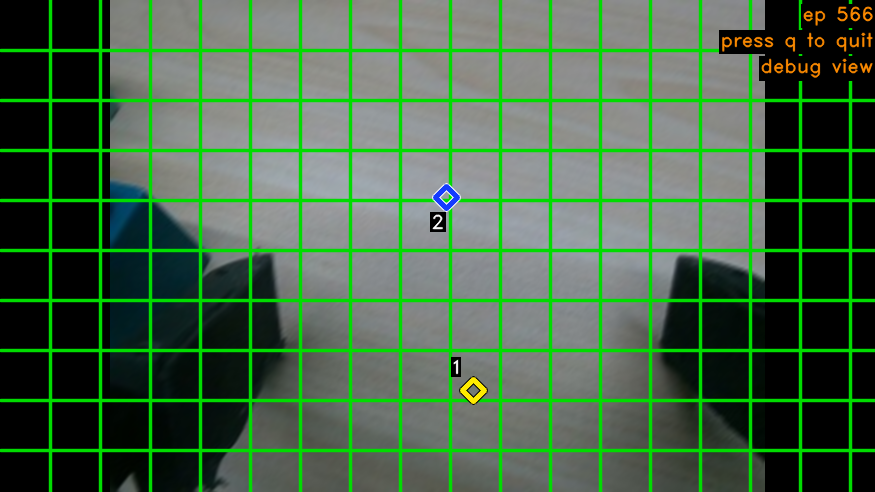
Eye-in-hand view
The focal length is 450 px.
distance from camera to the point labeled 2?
The image puts the point labeled 2 at a depth of 4.7 inches.
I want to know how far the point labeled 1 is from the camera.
From the lens, the point labeled 1 is about 3.8 inches away.
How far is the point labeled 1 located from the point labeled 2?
Between the point labeled 1 and the point labeled 2, the distance is 2.0 inches.
